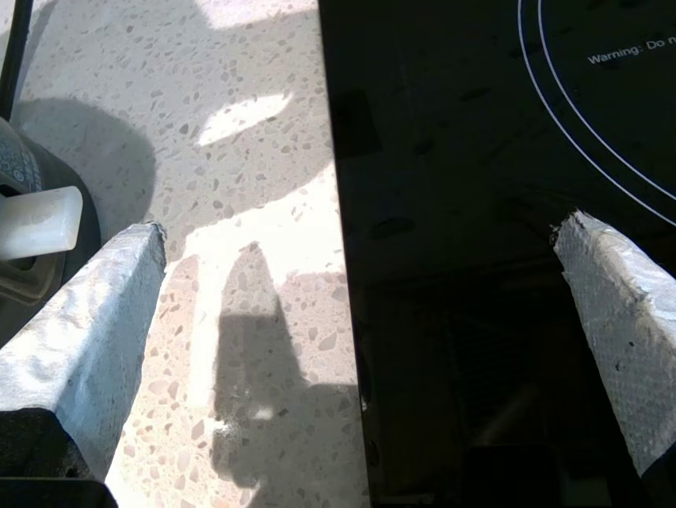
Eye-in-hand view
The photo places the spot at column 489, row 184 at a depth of 15 cm.
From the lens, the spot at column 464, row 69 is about 17 cm away.
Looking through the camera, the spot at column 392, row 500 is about 13 cm away.
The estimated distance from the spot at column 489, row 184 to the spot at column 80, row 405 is 13 cm.
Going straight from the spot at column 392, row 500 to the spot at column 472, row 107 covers 12 cm.
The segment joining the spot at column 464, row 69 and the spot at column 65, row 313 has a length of 15 cm.
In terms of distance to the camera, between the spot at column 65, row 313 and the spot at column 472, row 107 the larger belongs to the spot at column 472, row 107.
